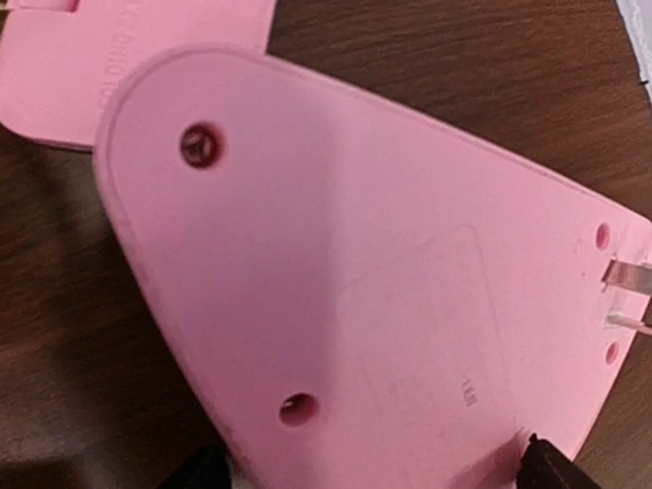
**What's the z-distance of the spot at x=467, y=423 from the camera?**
8 centimeters

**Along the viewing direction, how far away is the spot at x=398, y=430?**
7 centimeters

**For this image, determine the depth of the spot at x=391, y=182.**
7 centimeters

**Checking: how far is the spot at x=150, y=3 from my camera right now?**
8 centimeters

